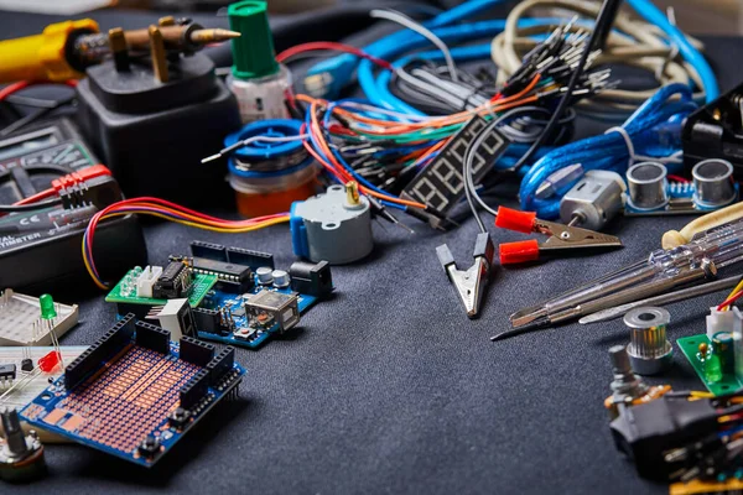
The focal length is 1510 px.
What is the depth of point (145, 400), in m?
0.542
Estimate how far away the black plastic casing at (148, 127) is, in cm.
67.1
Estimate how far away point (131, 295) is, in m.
0.605
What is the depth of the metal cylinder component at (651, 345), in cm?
53.3
